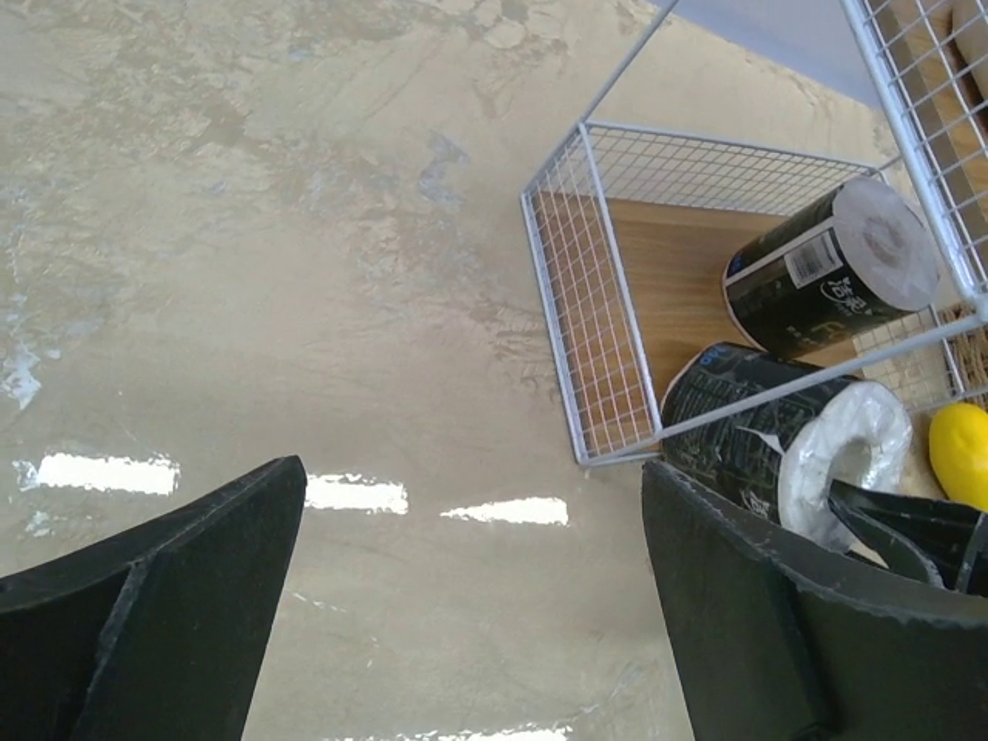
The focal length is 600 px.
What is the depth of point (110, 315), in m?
0.297
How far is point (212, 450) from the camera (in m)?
0.297
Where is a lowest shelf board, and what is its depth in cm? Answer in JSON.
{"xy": [673, 247], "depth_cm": 46.2}
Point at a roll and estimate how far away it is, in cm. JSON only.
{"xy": [849, 266], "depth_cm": 37.5}
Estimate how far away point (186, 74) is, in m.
0.353
